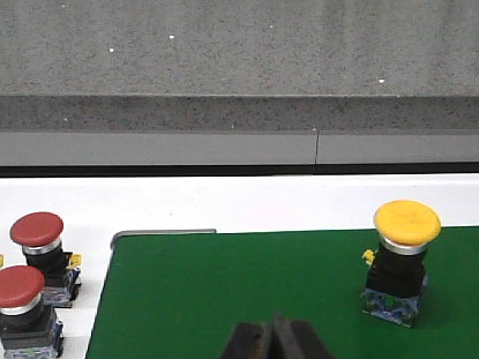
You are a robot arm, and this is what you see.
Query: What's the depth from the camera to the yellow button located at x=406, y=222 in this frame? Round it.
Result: 34 cm
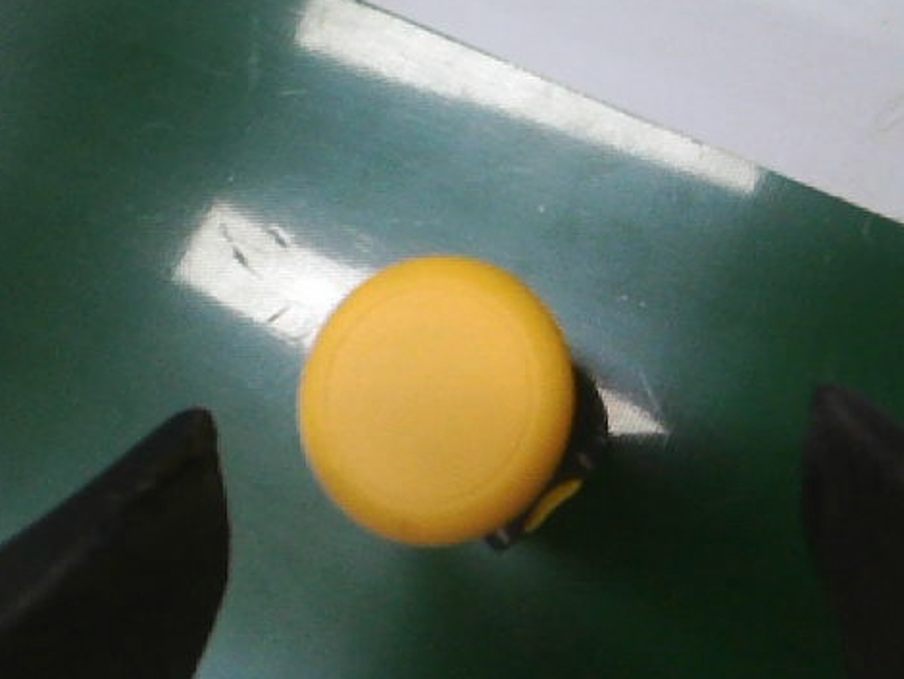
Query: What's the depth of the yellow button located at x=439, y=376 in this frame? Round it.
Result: 13 cm
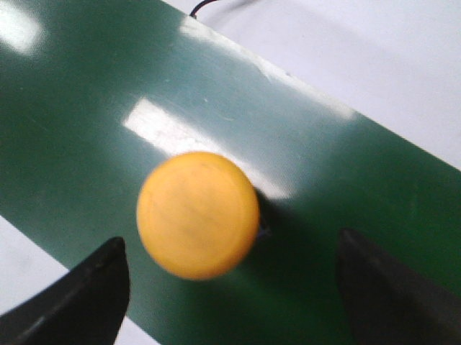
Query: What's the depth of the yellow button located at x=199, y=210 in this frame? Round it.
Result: 11 cm
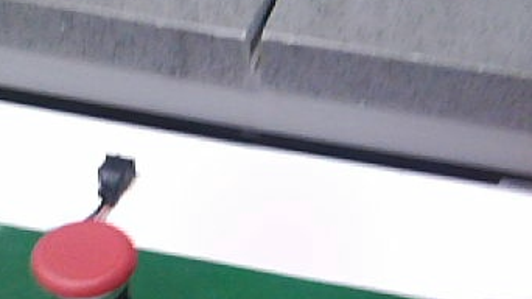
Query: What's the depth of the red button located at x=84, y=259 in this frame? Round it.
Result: 27 cm
